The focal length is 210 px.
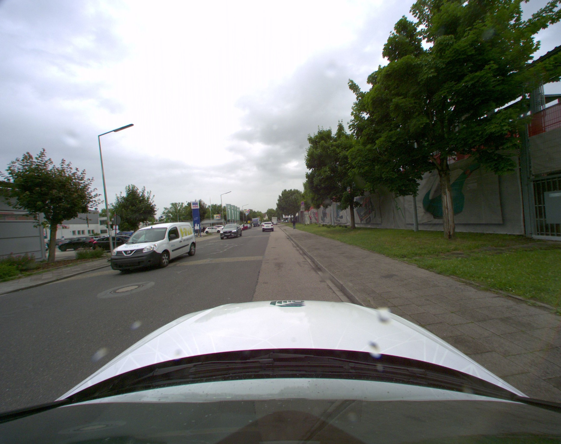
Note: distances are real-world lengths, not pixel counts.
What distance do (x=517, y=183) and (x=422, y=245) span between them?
13.9 feet

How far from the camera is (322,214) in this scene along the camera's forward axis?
3844 cm

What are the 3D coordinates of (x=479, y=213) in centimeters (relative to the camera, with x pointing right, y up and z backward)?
(840, 33, -903)

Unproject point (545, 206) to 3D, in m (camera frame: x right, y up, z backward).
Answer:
(8.46, 0.44, -6.81)

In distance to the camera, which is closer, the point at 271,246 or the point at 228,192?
the point at 271,246

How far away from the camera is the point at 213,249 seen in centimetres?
1315

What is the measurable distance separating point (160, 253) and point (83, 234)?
95.8m

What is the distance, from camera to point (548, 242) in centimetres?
646

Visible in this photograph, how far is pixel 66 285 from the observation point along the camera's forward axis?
688 cm

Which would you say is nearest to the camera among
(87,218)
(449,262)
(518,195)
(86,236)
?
(449,262)

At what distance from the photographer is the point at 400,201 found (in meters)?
14.6

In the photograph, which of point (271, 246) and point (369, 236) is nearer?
point (369, 236)

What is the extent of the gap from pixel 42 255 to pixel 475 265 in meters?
23.7

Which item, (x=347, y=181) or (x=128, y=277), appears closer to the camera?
(x=128, y=277)

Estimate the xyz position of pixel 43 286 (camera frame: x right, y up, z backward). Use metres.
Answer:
(-8.23, -2.23, -7.18)

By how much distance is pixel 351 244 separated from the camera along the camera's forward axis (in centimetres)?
991

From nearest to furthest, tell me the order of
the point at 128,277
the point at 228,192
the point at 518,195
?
1. the point at 128,277
2. the point at 518,195
3. the point at 228,192

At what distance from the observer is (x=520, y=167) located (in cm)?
739

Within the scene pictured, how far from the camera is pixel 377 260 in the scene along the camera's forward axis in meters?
6.30

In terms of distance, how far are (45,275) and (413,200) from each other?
18.9 meters

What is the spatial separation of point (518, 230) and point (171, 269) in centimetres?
1265

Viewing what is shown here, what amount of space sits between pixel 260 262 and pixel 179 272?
272 centimetres

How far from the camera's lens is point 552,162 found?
21.6ft
